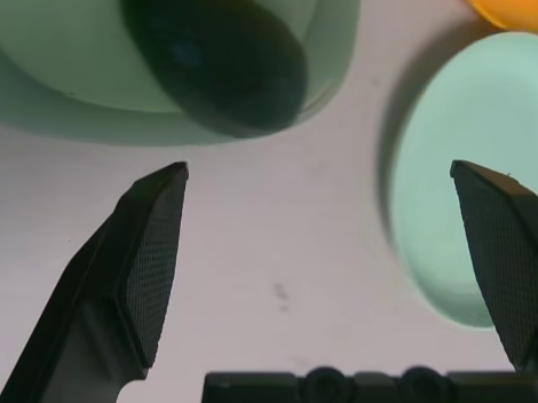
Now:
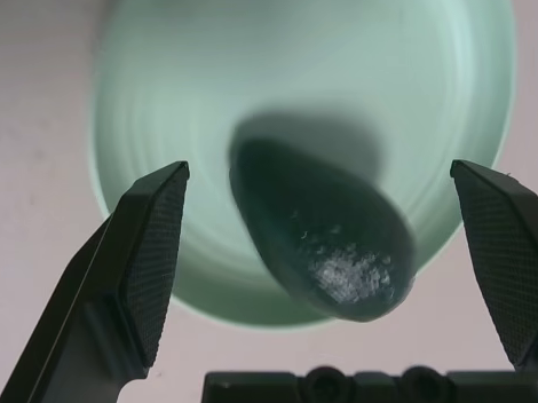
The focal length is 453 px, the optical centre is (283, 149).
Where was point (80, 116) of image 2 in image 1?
[362, 176]
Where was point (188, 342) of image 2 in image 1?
[392, 365]
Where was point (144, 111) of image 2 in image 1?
[398, 177]
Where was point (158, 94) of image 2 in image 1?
[407, 167]
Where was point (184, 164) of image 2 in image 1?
on the gripper
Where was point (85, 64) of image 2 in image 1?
[372, 143]
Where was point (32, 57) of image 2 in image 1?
[347, 136]
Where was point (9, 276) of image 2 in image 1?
[296, 288]
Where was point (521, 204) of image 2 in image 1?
on the gripper
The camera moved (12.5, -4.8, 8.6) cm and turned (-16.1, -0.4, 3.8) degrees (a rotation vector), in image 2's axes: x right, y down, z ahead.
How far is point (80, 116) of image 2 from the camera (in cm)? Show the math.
Match in image 1: (362, 176)
Lens distortion: small
Corrected for the turn = (362, 176) rotated by (16.1, 0.4, -3.8) degrees = (365, 41)
Parallax in x = 365 - 80 = 285 px
Pixels from centre = 365 - 283 = 82 px
Depth = (focal length × move right - pixels from centre × move ahead) / parallax = (453 × 12.5 - 82 × 8.6) / 285 = (5662.5 - 705.2) / 285 = 4957.3 / 285 = 17.4 cm
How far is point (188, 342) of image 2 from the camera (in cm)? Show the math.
Match in image 1: (392, 365)
Lens distortion: small
Corrected for the turn = (392, 365) rotated by (16.1, 0.4, -3.8) degrees = (395, 217)
Parallax in x = 395 - 188 = 207 px
Pixels from centre = 395 - 283 = 112 px
Depth = (focal length × move right - pixels from centre × move ahead) / parallax = (453 × 12.5 - 112 × 8.6) / 207 = (5662.5 - 963.2) / 207 = 4699.3 / 207 = 22.7 cm
